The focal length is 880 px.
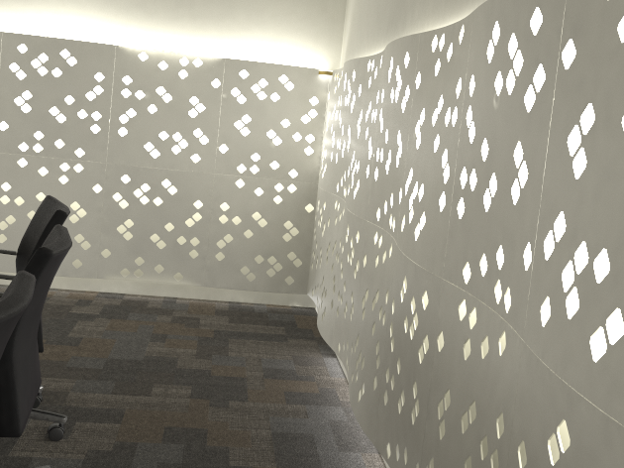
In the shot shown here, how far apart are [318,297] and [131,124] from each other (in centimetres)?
142

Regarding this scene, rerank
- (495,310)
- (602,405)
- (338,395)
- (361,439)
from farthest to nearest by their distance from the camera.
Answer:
(338,395)
(361,439)
(495,310)
(602,405)

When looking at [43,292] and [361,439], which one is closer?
[43,292]

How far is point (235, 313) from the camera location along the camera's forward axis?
4.96 m

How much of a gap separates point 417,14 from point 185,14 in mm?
2298

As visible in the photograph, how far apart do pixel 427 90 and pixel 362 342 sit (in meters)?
1.04

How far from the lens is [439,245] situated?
218cm

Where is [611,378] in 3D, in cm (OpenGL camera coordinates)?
(40, -19, -116)

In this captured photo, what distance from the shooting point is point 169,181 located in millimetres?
5141

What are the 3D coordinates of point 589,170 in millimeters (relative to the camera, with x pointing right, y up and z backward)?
(427, 98, -1326)

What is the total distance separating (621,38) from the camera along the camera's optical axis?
1285 millimetres

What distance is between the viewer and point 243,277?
5096 mm

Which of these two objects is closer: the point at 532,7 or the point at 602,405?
the point at 602,405

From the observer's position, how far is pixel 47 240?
2.40 metres

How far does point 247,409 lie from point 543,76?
79.9 inches

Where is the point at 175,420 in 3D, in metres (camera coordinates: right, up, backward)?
(-0.48, -0.66, -3.18)

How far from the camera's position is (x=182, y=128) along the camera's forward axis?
4960 mm

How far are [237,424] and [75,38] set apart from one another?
2.74m

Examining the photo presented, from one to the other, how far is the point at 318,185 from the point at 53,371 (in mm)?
1868

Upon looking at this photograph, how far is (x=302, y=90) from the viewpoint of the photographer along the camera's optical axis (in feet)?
16.4

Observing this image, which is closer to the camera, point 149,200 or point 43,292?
point 43,292

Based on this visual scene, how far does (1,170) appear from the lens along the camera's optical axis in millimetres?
4910

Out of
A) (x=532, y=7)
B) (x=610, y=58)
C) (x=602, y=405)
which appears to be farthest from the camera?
(x=532, y=7)
